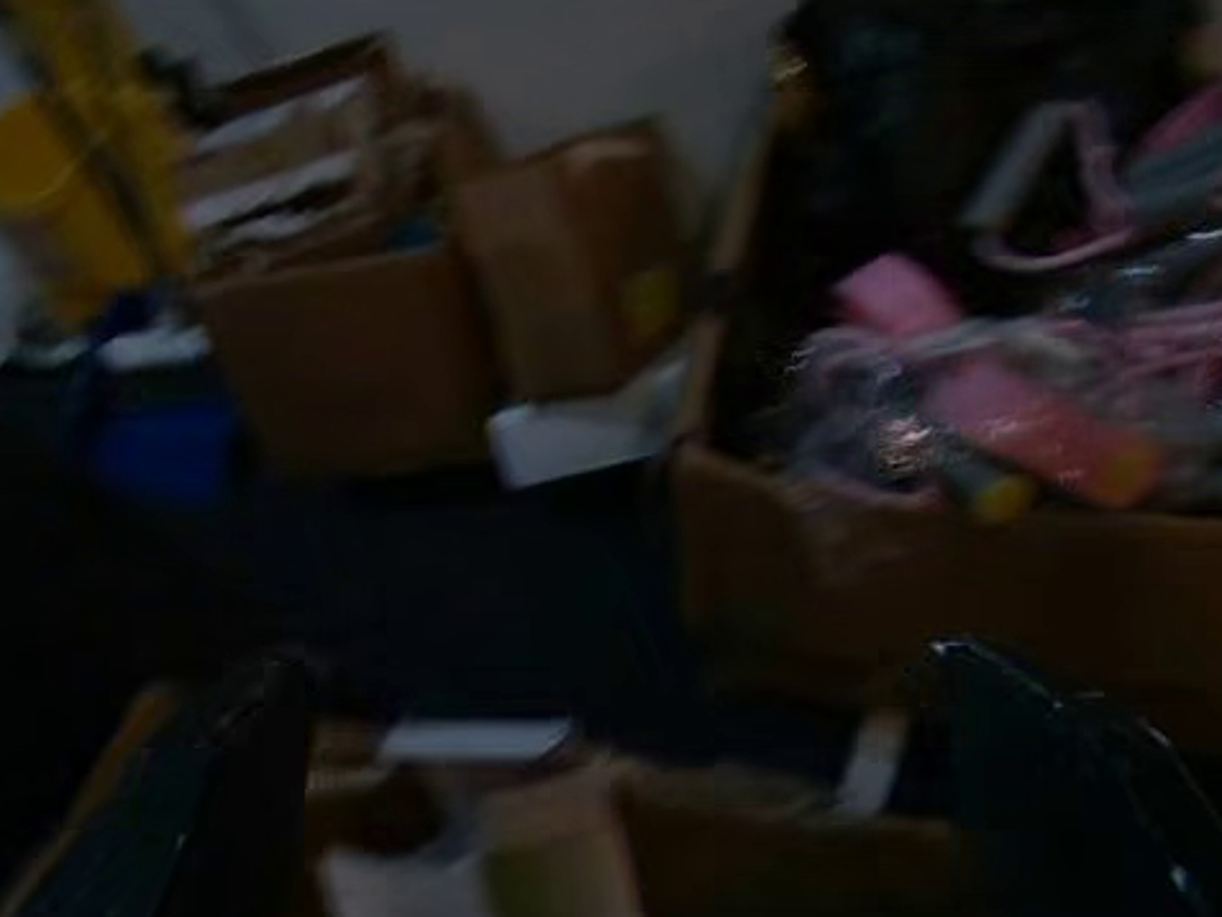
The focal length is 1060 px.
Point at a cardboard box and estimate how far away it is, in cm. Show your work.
Location: (570, 236)
Edges: (552, 149), (612, 391)
Apparent size = √((612 - 552)² + (391 - 149)²) = 249 px
Physical size ≈ 21.9 cm
Distance from the camera = focal length · physical size / apparent size = 1060 · 21.9 / 249 = 93.2 cm
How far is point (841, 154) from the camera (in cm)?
76.6
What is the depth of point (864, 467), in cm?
62.2
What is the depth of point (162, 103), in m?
1.046
